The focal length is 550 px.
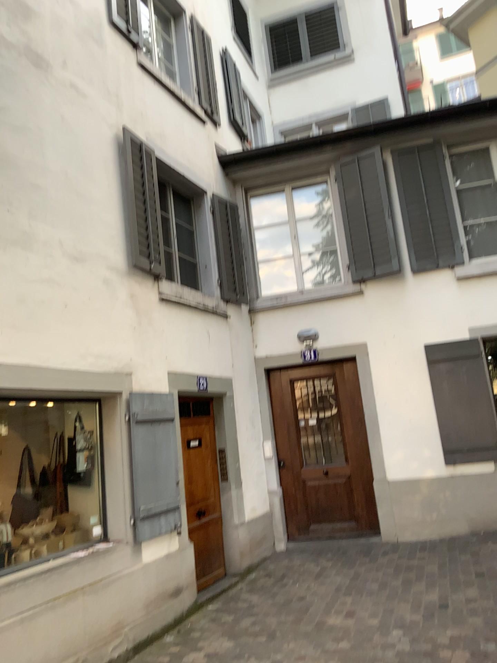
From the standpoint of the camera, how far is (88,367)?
429 cm

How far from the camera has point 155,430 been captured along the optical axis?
481cm

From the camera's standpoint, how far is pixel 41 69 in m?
4.37

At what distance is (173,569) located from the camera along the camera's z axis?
4852mm

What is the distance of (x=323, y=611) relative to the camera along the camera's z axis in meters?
4.45

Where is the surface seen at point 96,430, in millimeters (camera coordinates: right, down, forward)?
(-1292, 842, 4645)

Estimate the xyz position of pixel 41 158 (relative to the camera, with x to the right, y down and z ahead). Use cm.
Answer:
(-160, -132, 425)

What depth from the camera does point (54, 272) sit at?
4156mm

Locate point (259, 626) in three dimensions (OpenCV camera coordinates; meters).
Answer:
(0.07, 2.32, 4.31)

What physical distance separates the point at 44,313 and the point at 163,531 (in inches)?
84.4

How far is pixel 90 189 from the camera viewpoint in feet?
15.6

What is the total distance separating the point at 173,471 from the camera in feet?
16.2

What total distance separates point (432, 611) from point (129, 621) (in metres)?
2.29

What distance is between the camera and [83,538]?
14.1 ft

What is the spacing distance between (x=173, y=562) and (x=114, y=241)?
2883 mm
